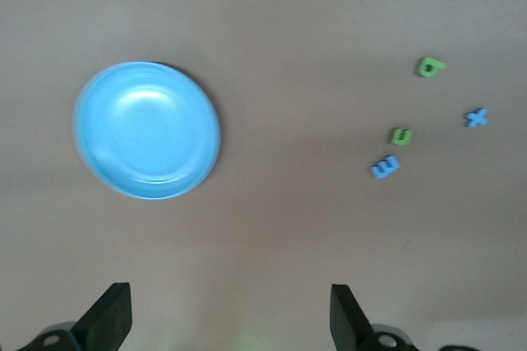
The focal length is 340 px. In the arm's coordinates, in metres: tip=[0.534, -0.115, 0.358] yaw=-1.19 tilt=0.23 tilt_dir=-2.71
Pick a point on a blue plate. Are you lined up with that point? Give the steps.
Blue plate: pixel (147, 128)
Spot straight below the gripper: (241, 141)
Gap right in the picture ≈ -0.138 m
Gap up in the picture ≈ 0.023 m
Picture right, in the arm's axes = (cos(yaw), sin(yaw)) = (cos(-1.19), sin(-1.19)) = (0.372, -0.928)
Picture up, in the arm's axes = (-sin(yaw), cos(yaw)) = (0.928, 0.372)
Move = gap right * picture right + gap up * picture up = -0.138 * (0.372, -0.928) + 0.023 * (0.928, 0.372) = (-0.030, 0.137) m
Goal = tip + move = (0.534, -0.115) + (-0.030, 0.137) = (0.504, 0.022) m
Distance to move = sqrt((-0.030)^2 + 0.137^2) = 0.140 m
Lined up (within 0.02 m)? 0.140 >= 0.02, so no
